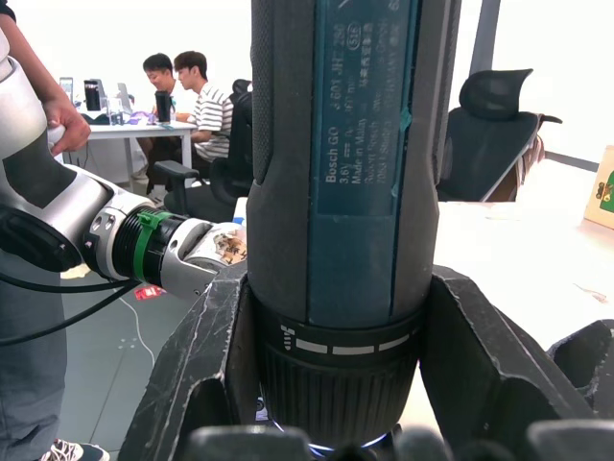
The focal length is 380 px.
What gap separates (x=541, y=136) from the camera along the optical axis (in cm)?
118.6

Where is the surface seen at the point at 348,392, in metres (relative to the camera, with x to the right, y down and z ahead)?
(0.008, 0.033, 0.075)

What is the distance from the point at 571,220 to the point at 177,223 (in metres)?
0.673

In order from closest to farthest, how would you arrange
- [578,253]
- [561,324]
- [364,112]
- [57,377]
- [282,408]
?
[364,112]
[282,408]
[561,324]
[578,253]
[57,377]

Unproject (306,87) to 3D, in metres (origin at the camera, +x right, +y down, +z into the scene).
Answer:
(0.000, -0.022, 0.060)

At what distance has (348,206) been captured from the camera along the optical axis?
63 millimetres

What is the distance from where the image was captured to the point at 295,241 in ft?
0.217

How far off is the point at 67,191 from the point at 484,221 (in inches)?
22.89

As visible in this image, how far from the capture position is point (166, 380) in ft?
0.191

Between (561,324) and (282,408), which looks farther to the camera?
(561,324)

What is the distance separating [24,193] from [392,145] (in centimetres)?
27.5

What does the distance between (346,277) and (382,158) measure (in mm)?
21

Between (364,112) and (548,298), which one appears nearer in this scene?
(364,112)

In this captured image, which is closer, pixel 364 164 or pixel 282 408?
pixel 364 164

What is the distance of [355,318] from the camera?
0.224ft

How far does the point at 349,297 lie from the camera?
2.64 inches

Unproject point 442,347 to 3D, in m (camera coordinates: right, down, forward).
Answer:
(0.026, 0.023, 0.073)

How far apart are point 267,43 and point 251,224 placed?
0.031 metres

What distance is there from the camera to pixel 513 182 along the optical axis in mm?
1182

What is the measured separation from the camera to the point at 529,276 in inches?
17.18

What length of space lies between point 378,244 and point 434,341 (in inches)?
1.10

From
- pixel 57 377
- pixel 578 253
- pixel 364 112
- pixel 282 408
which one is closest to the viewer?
pixel 364 112

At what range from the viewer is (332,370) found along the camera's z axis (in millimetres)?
72
